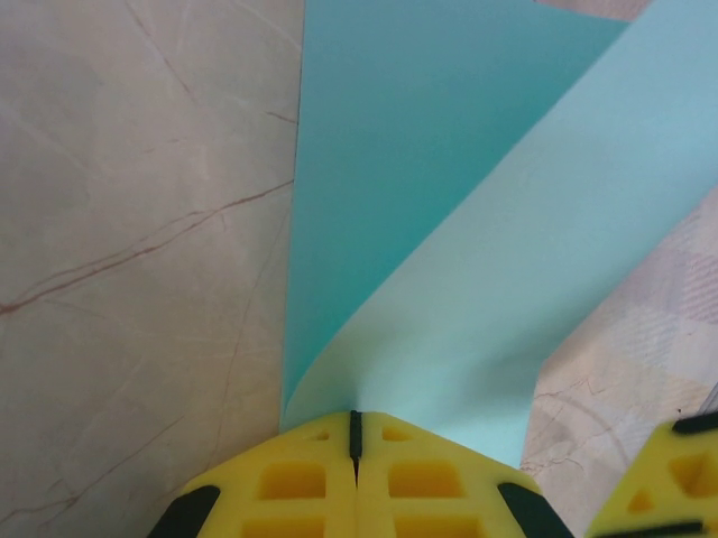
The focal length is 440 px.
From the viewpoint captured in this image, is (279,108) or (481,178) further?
(481,178)

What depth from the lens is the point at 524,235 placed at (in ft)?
0.401

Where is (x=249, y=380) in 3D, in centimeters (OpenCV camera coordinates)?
(-1.8, 1.9, 7.5)

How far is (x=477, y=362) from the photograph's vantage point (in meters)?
0.122

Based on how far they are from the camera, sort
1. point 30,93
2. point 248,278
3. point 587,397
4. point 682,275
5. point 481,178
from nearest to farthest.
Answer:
point 30,93
point 248,278
point 481,178
point 587,397
point 682,275

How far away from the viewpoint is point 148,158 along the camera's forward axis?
0.057 m

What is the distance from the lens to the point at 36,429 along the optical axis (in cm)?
5.6

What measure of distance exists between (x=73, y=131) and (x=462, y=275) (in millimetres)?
84

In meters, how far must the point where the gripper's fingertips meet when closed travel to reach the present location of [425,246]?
0.043

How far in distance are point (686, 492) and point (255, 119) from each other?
0.395 feet

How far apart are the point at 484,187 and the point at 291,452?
7.3 cm

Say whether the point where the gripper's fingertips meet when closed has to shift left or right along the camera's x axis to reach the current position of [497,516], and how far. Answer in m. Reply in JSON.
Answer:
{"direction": "right", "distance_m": 0.018}

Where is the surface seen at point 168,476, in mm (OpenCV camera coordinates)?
(-29, 33, 69)

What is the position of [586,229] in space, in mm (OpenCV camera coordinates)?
(80, -14, 150)

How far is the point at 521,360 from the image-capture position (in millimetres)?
140

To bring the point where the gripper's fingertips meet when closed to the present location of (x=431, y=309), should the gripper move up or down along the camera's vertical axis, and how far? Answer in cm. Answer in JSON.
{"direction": "up", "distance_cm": 2.6}

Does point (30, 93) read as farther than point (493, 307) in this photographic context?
No

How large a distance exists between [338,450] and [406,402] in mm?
35

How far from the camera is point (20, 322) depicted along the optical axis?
52 mm

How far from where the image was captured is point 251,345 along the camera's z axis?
0.074 metres

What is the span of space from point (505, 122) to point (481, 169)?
13 millimetres

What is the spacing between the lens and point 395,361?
98 millimetres

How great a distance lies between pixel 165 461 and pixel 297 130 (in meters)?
0.056

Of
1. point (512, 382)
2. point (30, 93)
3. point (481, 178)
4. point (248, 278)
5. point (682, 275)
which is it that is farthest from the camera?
point (682, 275)

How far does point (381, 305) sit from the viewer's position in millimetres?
92

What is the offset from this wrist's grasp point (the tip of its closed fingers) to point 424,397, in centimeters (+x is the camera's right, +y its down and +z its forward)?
(1.7, -0.4, 1.6)

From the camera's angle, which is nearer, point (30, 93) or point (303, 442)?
point (30, 93)
